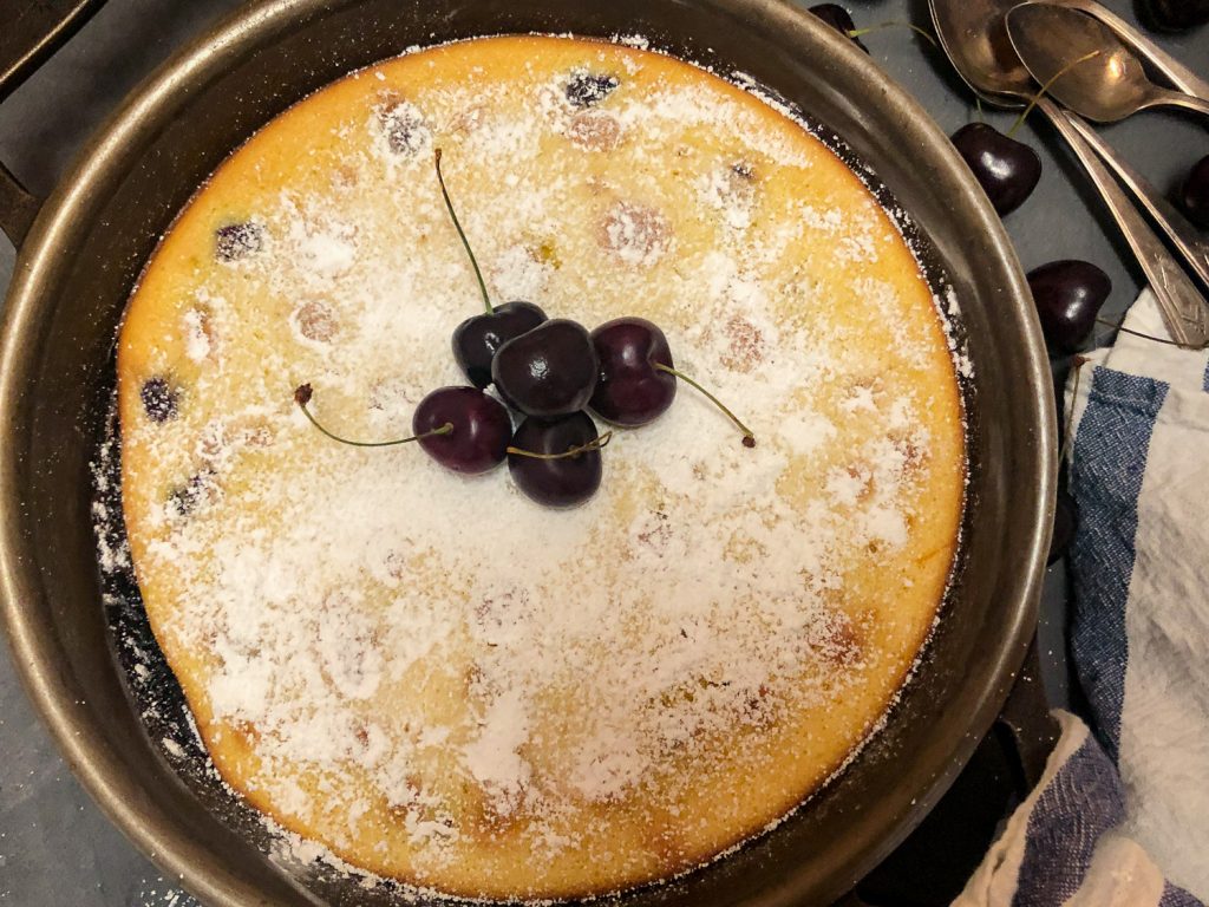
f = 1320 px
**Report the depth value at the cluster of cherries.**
0.288 m

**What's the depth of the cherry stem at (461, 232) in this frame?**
0.299 m

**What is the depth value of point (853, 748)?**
0.320 m

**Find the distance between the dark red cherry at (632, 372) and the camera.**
0.297 m

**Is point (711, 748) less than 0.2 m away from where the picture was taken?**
no

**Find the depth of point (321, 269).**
0.317 m

